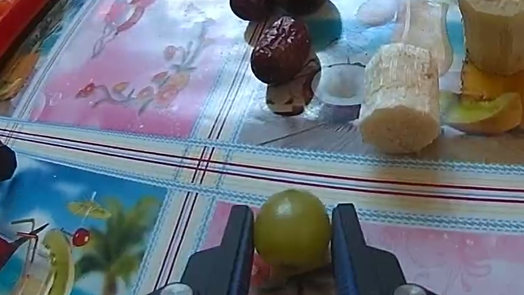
Query: Tell me how far into the scene the green fruit near [291, 228] sits, measured from the camera. Give it in cm.
Result: about 10.6 centimeters
Query: Judging by the image, how wide do you think the green fruit near [291, 228] is, in cm?
Result: about 2.1 centimeters
